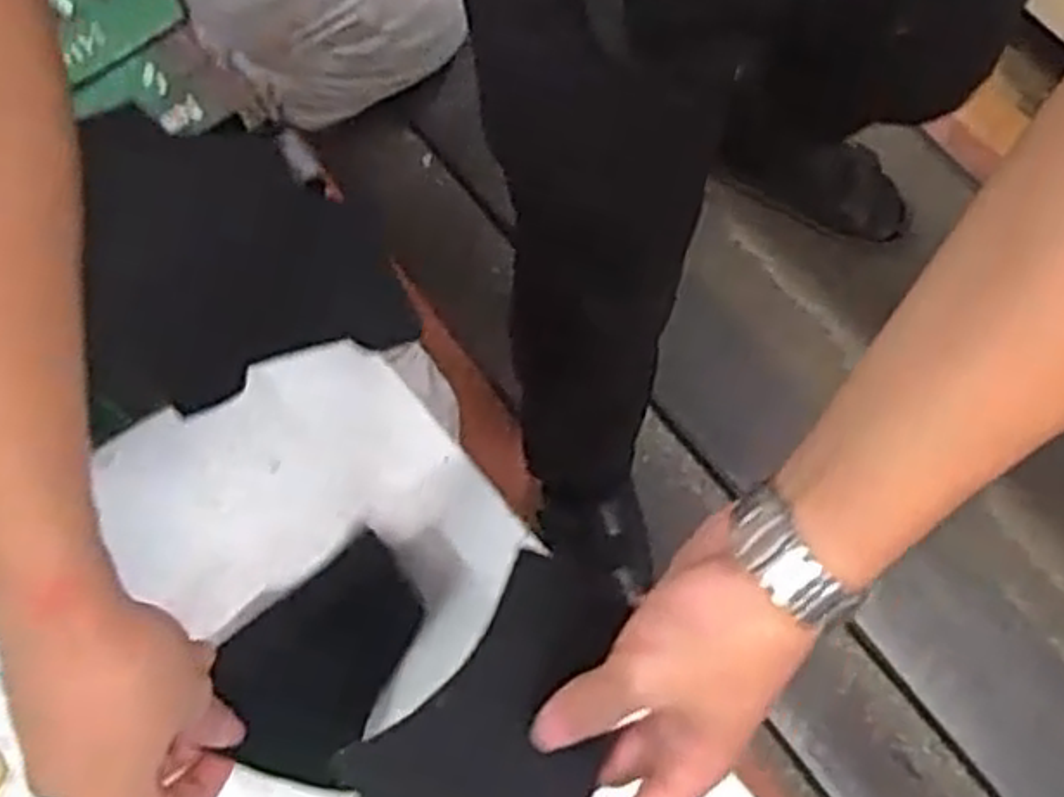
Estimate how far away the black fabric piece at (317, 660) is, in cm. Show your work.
Endpoints: (373, 532), (252, 769)
Physical size ≈ 13.1 cm
Size in pixels = √((373 - 252)² + (769 - 532)²) = 266 px
Focal length ≈ 1110 px
Depth = focal length · physical size / size in pixels = 1110 · 13.1 / 266 = 54.7 cm
